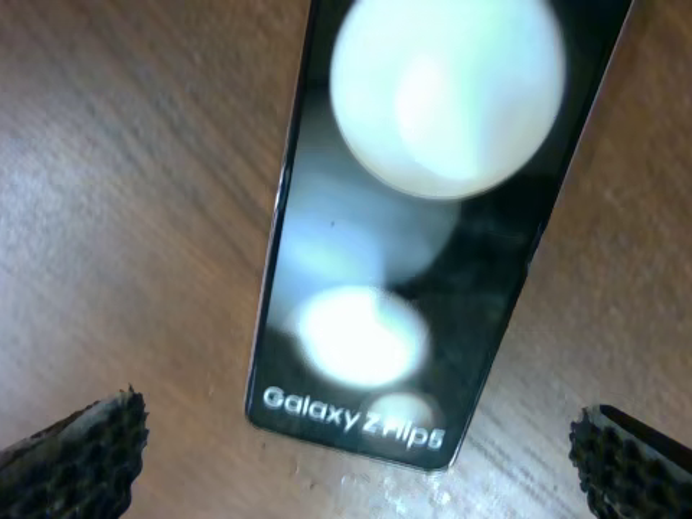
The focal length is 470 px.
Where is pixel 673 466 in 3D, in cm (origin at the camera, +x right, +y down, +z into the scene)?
(5.0, 3.2, 6.8)

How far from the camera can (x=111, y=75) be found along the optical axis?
0.134 metres

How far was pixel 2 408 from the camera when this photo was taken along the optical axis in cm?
18.4

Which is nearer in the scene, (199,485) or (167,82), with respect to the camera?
(167,82)

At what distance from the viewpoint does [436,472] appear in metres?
0.154

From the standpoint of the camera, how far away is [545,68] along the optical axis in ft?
0.360

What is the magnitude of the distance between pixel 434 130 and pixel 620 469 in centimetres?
8.6

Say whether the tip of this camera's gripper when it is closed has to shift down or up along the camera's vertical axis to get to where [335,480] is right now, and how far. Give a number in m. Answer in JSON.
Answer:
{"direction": "down", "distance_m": 0.047}

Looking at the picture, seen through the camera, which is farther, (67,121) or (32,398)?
(32,398)

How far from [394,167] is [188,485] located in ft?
0.478

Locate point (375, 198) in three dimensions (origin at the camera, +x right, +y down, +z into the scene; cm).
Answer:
(0.8, -1.6, 12.6)

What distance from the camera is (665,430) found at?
14.3 cm

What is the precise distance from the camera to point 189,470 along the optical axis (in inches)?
7.07

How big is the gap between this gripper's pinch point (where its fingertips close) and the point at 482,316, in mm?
54

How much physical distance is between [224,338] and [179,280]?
24 millimetres

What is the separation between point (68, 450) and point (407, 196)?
0.296 ft

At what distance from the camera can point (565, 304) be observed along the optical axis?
135mm

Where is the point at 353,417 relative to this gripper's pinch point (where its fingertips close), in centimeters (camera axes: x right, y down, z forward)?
(-0.1, 1.7, 5.4)

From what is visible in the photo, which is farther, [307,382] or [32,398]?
[32,398]

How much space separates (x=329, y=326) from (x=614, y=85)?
10.0 centimetres

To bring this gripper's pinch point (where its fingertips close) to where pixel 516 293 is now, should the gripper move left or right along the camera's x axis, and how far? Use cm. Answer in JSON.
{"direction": "right", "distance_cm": 4.4}

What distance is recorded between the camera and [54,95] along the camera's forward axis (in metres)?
0.139

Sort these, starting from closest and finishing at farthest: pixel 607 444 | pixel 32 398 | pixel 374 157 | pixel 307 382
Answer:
pixel 607 444, pixel 374 157, pixel 307 382, pixel 32 398

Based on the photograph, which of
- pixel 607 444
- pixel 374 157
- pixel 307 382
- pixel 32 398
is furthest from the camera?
pixel 32 398

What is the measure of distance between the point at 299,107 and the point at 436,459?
11.6cm

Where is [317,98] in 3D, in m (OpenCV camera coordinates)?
(-0.007, -0.041, 0.120)

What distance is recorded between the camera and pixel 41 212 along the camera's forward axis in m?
0.152
